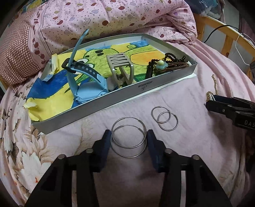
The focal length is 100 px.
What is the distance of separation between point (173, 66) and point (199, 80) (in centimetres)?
8.1

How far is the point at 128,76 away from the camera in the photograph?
0.15 meters

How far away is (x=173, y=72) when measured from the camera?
0.472 feet

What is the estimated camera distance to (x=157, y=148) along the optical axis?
0.266 ft

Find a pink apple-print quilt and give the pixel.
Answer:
(111, 19)

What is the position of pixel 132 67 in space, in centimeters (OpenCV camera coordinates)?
(0.6, -5.4, 12.5)

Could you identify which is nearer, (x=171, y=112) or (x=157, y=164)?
(x=157, y=164)

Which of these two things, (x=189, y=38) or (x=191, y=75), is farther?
(x=189, y=38)

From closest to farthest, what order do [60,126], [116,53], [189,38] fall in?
[60,126], [116,53], [189,38]

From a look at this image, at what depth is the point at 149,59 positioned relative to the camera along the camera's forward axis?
0.742ft

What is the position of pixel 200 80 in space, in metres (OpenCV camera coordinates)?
(0.168, -0.061, 0.176)

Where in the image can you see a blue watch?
(89, 79)

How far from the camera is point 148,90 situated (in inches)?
6.16

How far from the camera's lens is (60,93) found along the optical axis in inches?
6.48

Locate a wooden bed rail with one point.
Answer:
(226, 41)

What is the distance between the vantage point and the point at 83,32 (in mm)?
201

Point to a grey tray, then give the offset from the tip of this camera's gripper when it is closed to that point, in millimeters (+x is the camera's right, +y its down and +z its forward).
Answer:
[111,101], offset (-23, -42, 6)

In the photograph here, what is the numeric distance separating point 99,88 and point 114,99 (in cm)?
3.0

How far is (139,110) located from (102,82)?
0.219 feet

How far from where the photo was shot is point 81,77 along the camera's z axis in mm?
189

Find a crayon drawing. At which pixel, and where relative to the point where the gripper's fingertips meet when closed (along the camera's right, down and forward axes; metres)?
[48, 98], offset (-0.163, -0.052, 0.019)

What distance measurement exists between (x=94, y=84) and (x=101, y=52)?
17.6 cm
